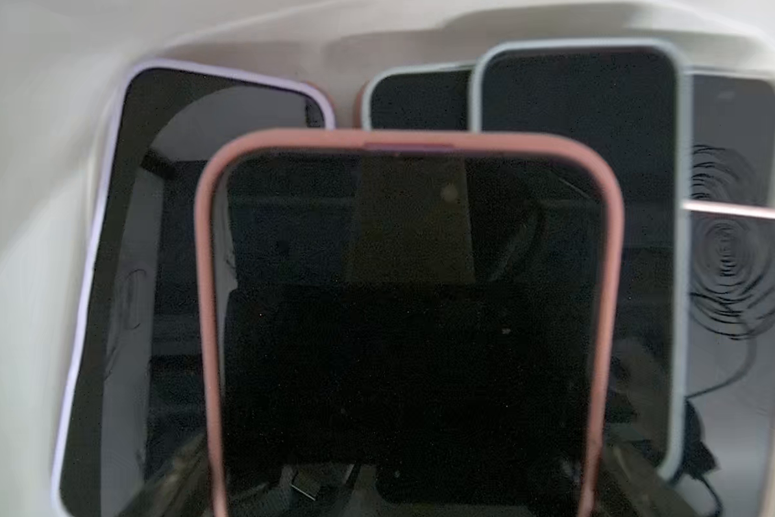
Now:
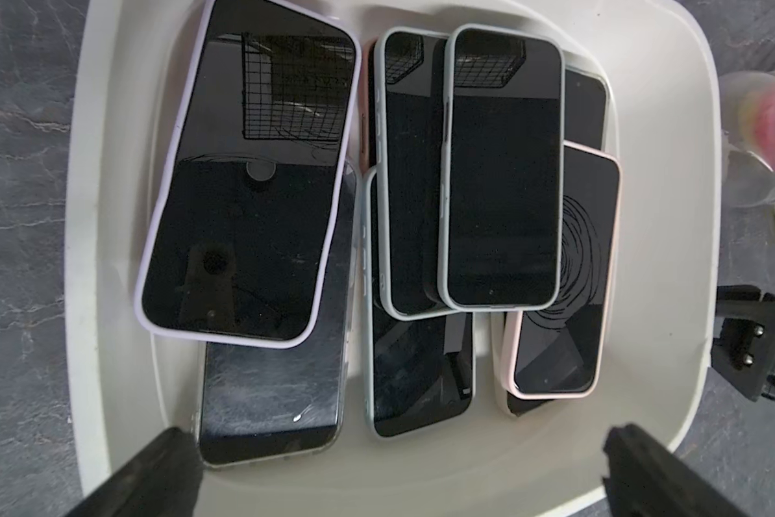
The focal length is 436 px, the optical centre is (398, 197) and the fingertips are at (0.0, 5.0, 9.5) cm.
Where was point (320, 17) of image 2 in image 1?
[262, 79]
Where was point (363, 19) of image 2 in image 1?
[341, 62]
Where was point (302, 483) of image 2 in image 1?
out of view
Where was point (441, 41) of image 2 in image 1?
[460, 79]
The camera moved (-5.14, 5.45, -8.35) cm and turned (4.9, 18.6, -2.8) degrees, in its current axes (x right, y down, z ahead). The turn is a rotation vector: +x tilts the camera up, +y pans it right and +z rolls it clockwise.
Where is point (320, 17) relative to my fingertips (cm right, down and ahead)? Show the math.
In image 1: (262, 79)
Lens distortion: small
Corrected for the turn = (262, 79) rotated by (-4.9, -18.6, 2.8) degrees = (94, 91)
Parallax in x = 94 - 320 = -226 px
Pixels from centre = 94 - 398 = -304 px
Depth = (focal length * move right - pixels from centre * move ahead) / parallax = (436 * (-5.14) - (-304) * (-8.35)) / (-226) = (-2241.04 - 2538.4) / (-226) = -4779.44 / (-226) = 21.1 cm
Right of the camera ≈ -3.8 cm
Down from the camera ≈ -8.2 cm
From the fingertips = (right, down, depth) - fingertips = (-3.8, -8.2, 21.1) - (0.0, 5.0, 9.5) = (-3.8, -13.2, 11.6) cm
Between the fingers? no
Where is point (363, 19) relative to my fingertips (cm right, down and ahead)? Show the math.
In image 1: (341, 62)
Lens distortion: small
Corrected for the turn = (341, 62) rotated by (-4.9, -18.6, 2.8) degrees = (195, 85)
Parallax in x = 195 - 363 = -168 px
Pixels from centre = 195 - 398 = -203 px
Depth = (focal length * move right - pixels from centre * move ahead) / parallax = (436 * (-5.14) - (-203) * (-8.35)) / (-168) = (-2241.04 - 1695.05) / (-168) = -3936.09 / (-168) = 23.4 cm
Right of the camera ≈ -1.9 cm
Down from the camera ≈ -9.0 cm
From the fingertips = (right, down, depth) - fingertips = (-1.9, -9.0, 23.4) - (0.0, 5.0, 9.5) = (-1.9, -14.0, 13.9) cm
Between the fingers? no
